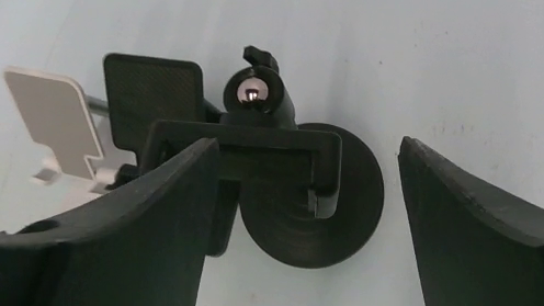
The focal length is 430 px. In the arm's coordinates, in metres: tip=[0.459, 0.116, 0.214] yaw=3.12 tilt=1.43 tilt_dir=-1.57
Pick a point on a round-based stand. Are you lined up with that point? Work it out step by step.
Round-based stand: pixel (303, 241)
Spot straight below the gripper: (311, 155)
Offset right in the picture ≈ -0.034 m
Offset up in the picture ≈ 0.008 m (as if seen from straight overhead; perspective puts the point's pixel below the landing spot)
Picture right, in the arm's axes = (cos(yaw), sin(yaw)) = (cos(3.12), sin(3.12)) = (-1.000, 0.022)
Picture up, in the arm's axes = (-sin(yaw), cos(yaw)) = (-0.022, -1.000)
Move = offset right × picture right + offset up × picture up = -0.034 × (-1.000, 0.022) + 0.008 × (-0.022, -1.000) = (0.034, -0.009) m
Goal = tip + move = (0.459, 0.116) + (0.034, -0.009) = (0.493, 0.107) m
Distance to move = √(0.034² + (-0.009)²) = 0.035 m
Lined up (within 0.02 m)? 0.035 ≥ 0.02, so no
